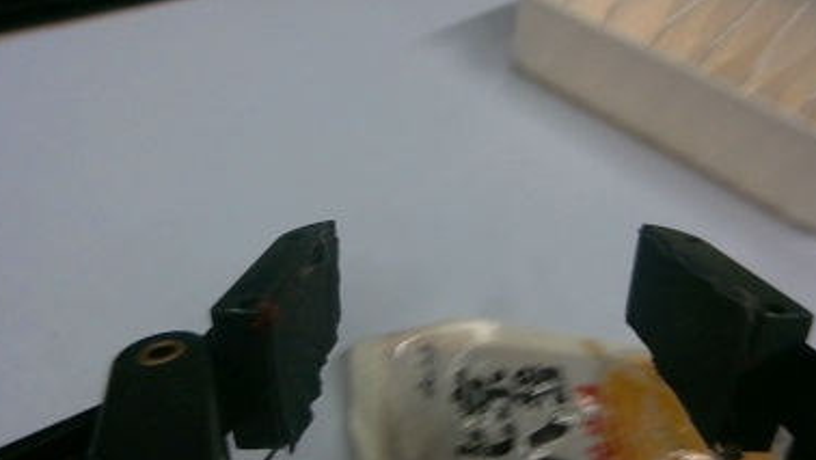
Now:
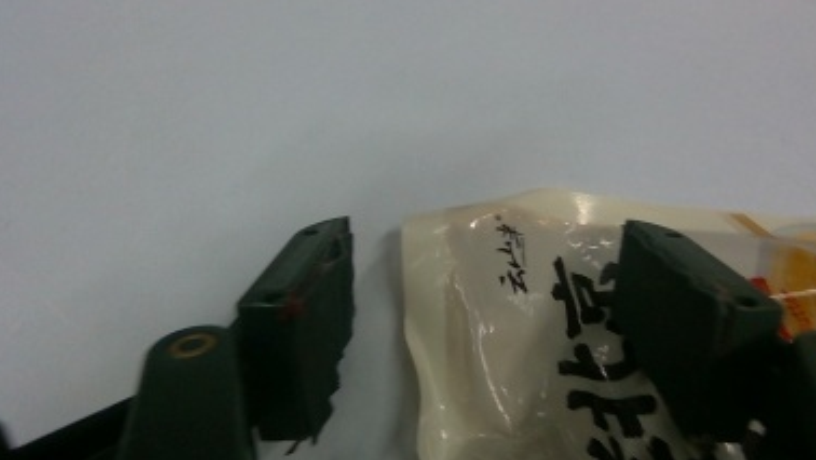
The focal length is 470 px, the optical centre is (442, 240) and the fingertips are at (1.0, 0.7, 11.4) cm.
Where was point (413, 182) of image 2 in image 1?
[363, 313]
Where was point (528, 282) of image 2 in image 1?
[438, 387]
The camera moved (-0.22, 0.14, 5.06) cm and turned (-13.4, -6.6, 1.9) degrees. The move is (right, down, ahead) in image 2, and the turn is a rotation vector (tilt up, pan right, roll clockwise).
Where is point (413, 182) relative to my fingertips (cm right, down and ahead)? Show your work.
In image 1: (363, 313)
Lens distortion: small
Without the rotation = (363, 313) rotated by (13.4, 6.6, -1.9) degrees = (419, 204)
Parallax in y = 204 - 182 = 22 px
Pixels from centre = 204 - 240 = -36 px
Depth = (focal length * move down - pixels from centre * move ahead) / parallax = (470 * 0.14 - (-36) * 5.06) / 22 = (65.8 - (-182.16)) / 22 = 247.96 / 22 = 11.3 cm
Right of the camera = (x - centre x) * depth / focal length = (413 - 442) * 11.3 / 470 = -0.7 cm
Down from the camera = (y - centre y) * depth / focal length = (182 - 240) * 11.3 / 470 = -1.4 cm
From the fingertips = (right, down, depth) - fingertips = (-0.7, -1.4, 11.3) - (1.0, 0.7, 11.4) = (-1.7, -2.1, -0.1) cm
Would the fingertips close on that exact spot? no
